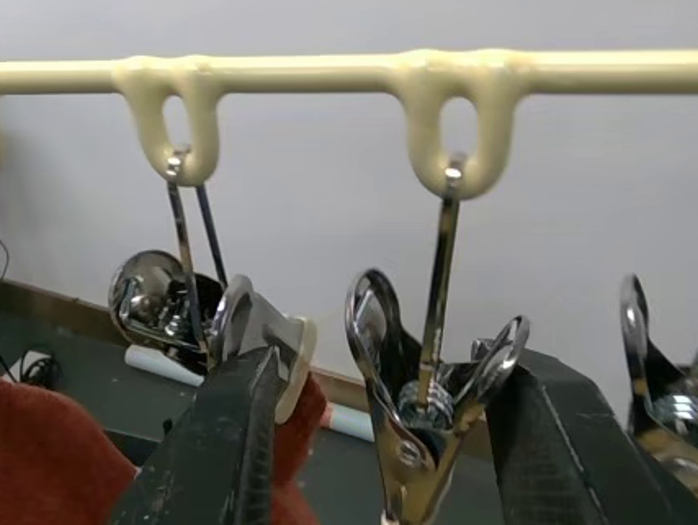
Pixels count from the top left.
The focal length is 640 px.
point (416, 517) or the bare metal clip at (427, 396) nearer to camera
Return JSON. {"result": "bare metal clip at (427, 396)"}
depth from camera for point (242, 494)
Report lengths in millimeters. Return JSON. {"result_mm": 66}
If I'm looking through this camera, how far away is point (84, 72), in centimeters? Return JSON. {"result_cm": 10.3}
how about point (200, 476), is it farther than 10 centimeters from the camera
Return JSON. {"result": false}
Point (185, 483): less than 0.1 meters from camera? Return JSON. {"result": true}
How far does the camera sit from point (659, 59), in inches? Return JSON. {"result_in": 3.2}
